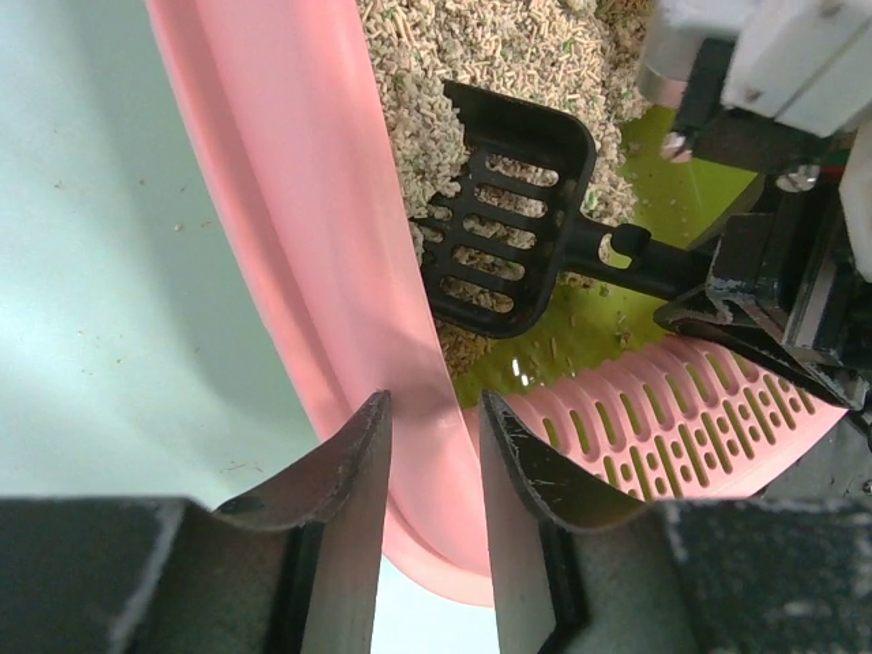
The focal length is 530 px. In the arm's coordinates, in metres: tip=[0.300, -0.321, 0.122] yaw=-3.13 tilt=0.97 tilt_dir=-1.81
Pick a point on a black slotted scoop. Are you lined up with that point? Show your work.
Black slotted scoop: pixel (510, 130)
Going straight down, the gripper lands at: (434, 394)
Gap right in the image ≈ 0.063 m
Gap up in the image ≈ 0.114 m
Image right, in the arm's axes = (cos(yaw), sin(yaw)) = (cos(-3.13), sin(-3.13)) = (-1.000, -0.012)
Image up, in the arm's axes = (-sin(yaw), cos(yaw)) = (0.012, -1.000)
Move = gap right × image right + gap up × image up = 0.063 × (-1.000, -0.012) + 0.114 × (0.012, -1.000) = (-0.062, -0.115) m
Goal = tip + move = (0.300, -0.321) + (-0.062, -0.115) = (0.238, -0.436) m
Distance to move = √((-0.062)² + (-0.115)²) = 0.131 m
Lined up (within 0.02 m)? 0.131 ≥ 0.02, so no
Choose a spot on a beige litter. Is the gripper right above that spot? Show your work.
Beige litter: pixel (564, 55)
Going straight down, the gripper lands at: (434, 394)
Gap right in the image ≈ 0.097 m
Gap up in the image ≈ 0.160 m
Image right, in the arm's axes = (cos(yaw), sin(yaw)) = (cos(-3.13), sin(-3.13)) = (-1.000, -0.012)
Image up, in the arm's axes = (-sin(yaw), cos(yaw)) = (0.012, -1.000)
Move = gap right × image right + gap up × image up = 0.097 × (-1.000, -0.012) + 0.160 × (0.012, -1.000) = (-0.095, -0.161) m
Goal = tip + move = (0.300, -0.321) + (-0.095, -0.161) = (0.205, -0.482) m
Distance to move = √((-0.095)² + (-0.161)²) = 0.187 m
Lined up (within 0.02 m)? 0.187 ≥ 0.02, so no
